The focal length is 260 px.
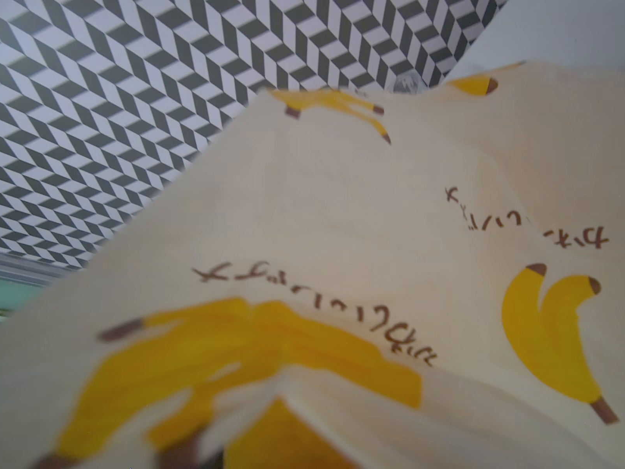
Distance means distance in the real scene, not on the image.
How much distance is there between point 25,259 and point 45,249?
0.049 meters

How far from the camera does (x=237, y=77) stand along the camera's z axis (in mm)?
387

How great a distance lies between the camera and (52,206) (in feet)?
1.546

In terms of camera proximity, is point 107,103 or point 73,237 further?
point 73,237

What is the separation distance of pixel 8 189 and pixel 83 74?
253 millimetres

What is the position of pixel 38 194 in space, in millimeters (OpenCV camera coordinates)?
(-469, -63, 452)

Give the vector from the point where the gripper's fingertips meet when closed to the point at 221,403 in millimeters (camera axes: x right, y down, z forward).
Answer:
(-33, -5, -14)

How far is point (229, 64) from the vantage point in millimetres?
374

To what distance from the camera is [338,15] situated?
36.2cm

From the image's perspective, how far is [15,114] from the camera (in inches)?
14.54

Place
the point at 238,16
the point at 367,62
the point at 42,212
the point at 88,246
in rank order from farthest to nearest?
1. the point at 88,246
2. the point at 42,212
3. the point at 367,62
4. the point at 238,16

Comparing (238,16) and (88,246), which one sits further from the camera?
(88,246)

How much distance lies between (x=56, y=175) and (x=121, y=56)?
9.09 inches

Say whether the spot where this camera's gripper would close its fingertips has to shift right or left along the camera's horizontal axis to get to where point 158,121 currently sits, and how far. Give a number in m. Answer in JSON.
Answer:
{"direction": "left", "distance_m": 0.241}

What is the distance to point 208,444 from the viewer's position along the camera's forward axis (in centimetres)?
6.9

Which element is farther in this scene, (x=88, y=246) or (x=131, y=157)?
(x=88, y=246)

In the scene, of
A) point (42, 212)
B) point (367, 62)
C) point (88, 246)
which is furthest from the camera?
point (88, 246)

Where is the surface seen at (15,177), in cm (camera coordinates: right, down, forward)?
(-47.9, -8.6, 42.7)

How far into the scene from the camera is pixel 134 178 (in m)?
0.462

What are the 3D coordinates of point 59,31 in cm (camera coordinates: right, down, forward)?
(-30.2, -22.6, 32.1)

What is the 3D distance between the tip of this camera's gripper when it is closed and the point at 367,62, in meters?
0.440

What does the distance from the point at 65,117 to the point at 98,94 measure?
6.2 centimetres

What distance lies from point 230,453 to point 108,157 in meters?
0.508

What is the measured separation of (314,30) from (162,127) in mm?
264

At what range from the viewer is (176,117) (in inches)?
16.03

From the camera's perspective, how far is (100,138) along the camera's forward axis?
41.0 centimetres

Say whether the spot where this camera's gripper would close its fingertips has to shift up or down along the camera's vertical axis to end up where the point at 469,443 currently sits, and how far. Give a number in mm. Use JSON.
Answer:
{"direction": "down", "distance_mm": 22}
